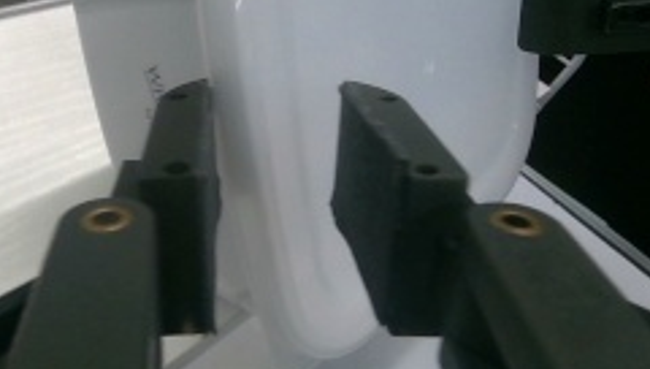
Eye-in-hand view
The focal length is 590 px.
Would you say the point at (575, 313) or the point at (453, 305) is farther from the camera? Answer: My answer is the point at (453, 305).
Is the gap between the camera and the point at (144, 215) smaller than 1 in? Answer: no
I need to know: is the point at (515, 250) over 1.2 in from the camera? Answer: yes
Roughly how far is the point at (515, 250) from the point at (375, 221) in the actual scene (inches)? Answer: They're about 1.0 in apart.
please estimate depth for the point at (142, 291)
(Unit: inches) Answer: It's roughly 2.4 in from the lens.
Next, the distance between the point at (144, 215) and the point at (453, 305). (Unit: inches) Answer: ~1.7 in
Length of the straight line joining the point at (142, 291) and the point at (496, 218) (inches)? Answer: Just about 1.8 in.
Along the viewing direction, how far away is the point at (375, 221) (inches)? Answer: 3.7 in or so.
